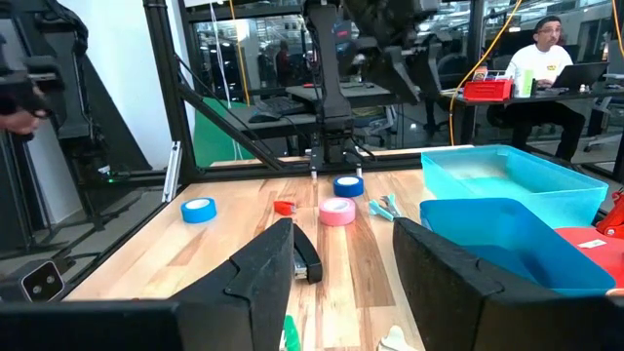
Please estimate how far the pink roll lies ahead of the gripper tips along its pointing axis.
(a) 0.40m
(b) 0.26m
(a) 0.40m
